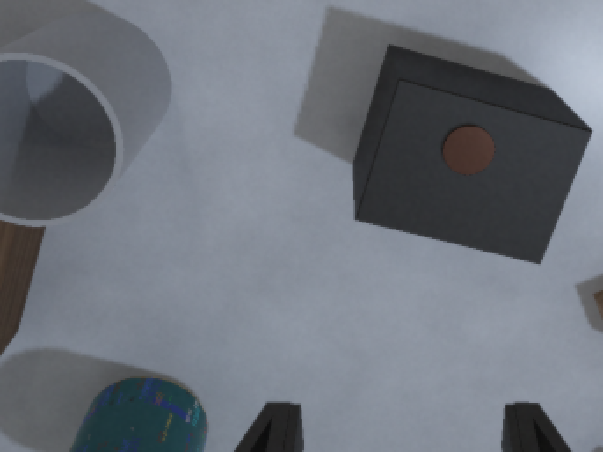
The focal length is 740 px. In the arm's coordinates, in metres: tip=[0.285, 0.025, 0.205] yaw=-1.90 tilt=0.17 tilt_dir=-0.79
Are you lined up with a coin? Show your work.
Coin: pixel (468, 150)
Where the gripper would land: (360, 60)
Gap right in the image ≈ 0.047 m
Gap up in the image ≈ -0.025 m
Image right, in the arm's axes = (cos(yaw), sin(yaw)) = (cos(-1.90), sin(-1.90)) = (-0.323, -0.946)
Image up, in the arm's axes = (-sin(yaw), cos(yaw)) = (0.946, -0.323)
Move = gap right · image right + gap up · image up = 0.047 · (-0.323, -0.946) + (-0.025) · (0.946, -0.323) = (-0.039, -0.036) m
New position = tip + move = (0.285, 0.025) + (-0.039, -0.036) = (0.246, -0.011) m
Distance to move = √((-0.039)² + (-0.036)²) = 0.053 m
Lined up (within 0.02 m)? 0.053 ≥ 0.02, so no
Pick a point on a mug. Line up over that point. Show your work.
Mug: pixel (41, 115)
Where the gripper would land: (360, 60)
Gap right in the image ≈ -0.170 m
Gap up in the image ≈ -0.025 m
Image right, in the arm's axes = (cos(yaw), sin(yaw)) = (cos(-1.90), sin(-1.90)) = (-0.323, -0.946)
Image up, in the arm's axes = (-sin(yaw), cos(yaw)) = (0.946, -0.323)
Move = gap right · image right + gap up · image up = -0.170 · (-0.323, -0.946) + (-0.025) · (0.946, -0.323) = (0.031, 0.169) m
New position = tip + move = (0.285, 0.025) + (0.031, 0.169) = (0.316, 0.194) m
Distance to move = √(0.031² + 0.169²) = 0.172 m
Lined up before moving (within 0.02 m)? 0.172 ≥ 0.02, so no
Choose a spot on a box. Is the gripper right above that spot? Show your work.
Box: pixel (450, 199)
Where the gripper would land: (360, 60)
Gap right in the image ≈ 0.040 m
Gap up in the image ≈ -0.051 m
Image right, in the arm's axes = (cos(yaw), sin(yaw)) = (cos(-1.90), sin(-1.90)) = (-0.323, -0.946)
Image up, in the arm's axes = (-sin(yaw), cos(yaw)) = (0.946, -0.323)
Move = gap right · image right + gap up · image up = 0.040 · (-0.323, -0.946) + (-0.051) · (0.946, -0.323) = (-0.061, -0.021) m
New position = tip + move = (0.285, 0.025) + (-0.061, -0.021) = (0.224, 0.004) m
Distance to move = √((-0.061)² + (-0.021)²) = 0.065 m
Lined up (within 0.02 m)? 0.065 ≥ 0.02, so no
